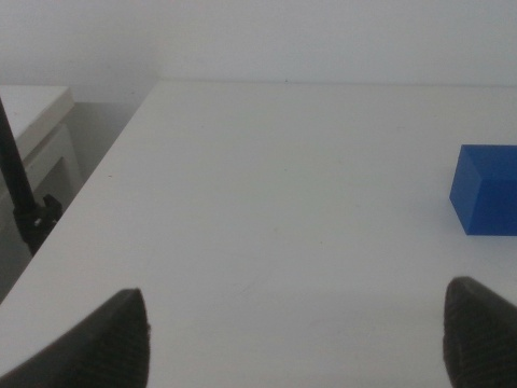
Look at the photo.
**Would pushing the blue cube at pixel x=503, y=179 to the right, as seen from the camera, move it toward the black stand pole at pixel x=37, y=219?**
no

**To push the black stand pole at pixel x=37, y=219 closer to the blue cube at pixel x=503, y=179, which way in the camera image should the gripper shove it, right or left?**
right

